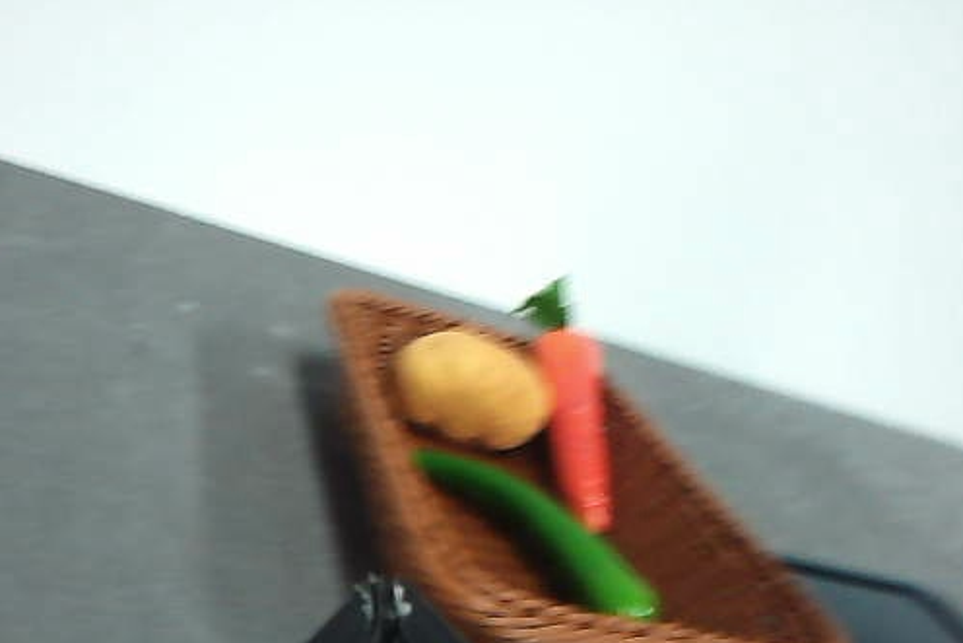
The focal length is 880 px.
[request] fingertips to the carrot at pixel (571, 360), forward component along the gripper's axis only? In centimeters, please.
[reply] 38.4 cm more.
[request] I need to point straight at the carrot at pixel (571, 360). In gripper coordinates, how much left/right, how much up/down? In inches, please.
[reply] You'd move 4.3 in right and 2.8 in down.
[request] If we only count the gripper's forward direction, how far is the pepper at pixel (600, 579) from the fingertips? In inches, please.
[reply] Roughly 8.5 in ahead of the tips.
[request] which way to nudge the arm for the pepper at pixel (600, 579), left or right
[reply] For the pepper at pixel (600, 579), it's right.
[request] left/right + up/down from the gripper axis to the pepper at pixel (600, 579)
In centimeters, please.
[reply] It's 9.2 cm right and 12.0 cm down.
